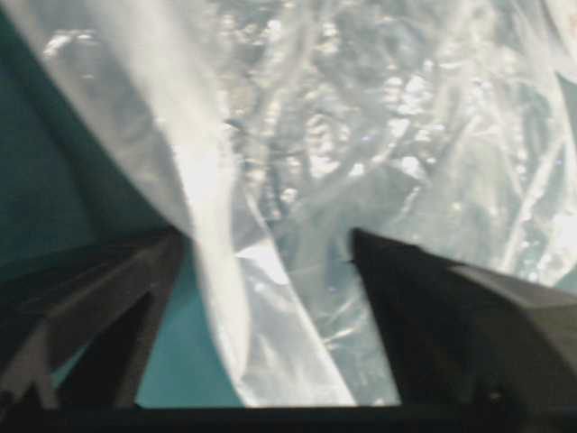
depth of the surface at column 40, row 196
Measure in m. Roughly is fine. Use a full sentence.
Relative to the camera, the surface at column 40, row 196 sits at a depth of 0.13 m.

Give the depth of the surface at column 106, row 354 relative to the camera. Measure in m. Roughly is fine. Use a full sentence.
The camera sees the surface at column 106, row 354 at a depth of 0.13 m.

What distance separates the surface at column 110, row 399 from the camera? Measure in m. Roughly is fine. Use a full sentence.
The surface at column 110, row 399 has a depth from the camera of 0.12 m.

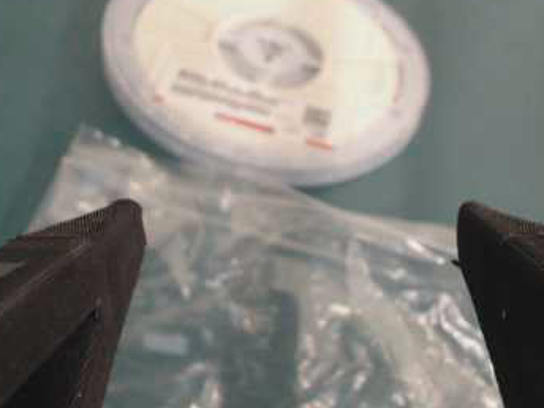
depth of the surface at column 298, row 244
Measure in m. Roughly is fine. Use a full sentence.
Relative to the camera, the surface at column 298, row 244 sits at a depth of 0.47 m.

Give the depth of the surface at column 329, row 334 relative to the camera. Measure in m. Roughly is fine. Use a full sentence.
The camera sees the surface at column 329, row 334 at a depth of 0.44 m.

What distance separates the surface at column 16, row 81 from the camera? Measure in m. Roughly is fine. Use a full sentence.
The surface at column 16, row 81 has a depth from the camera of 0.52 m.

